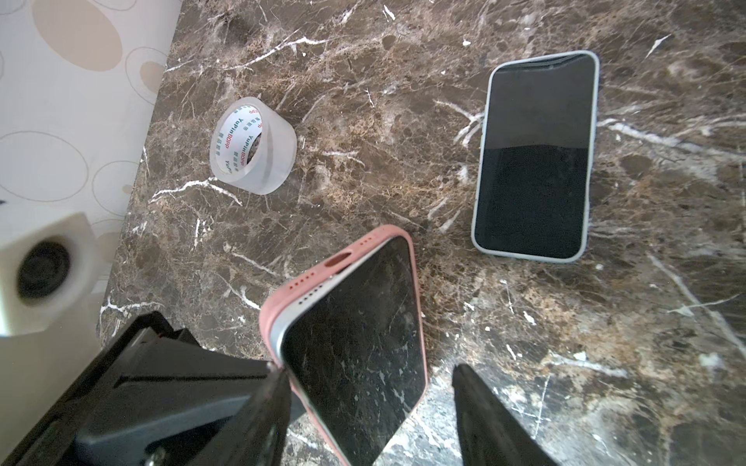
gripper aperture needed for the tape roll at (244,130)?
4.1 inches

Who's farther from the camera here, the tape roll at (244,130) or the pink phone case at (353,253)?
The tape roll

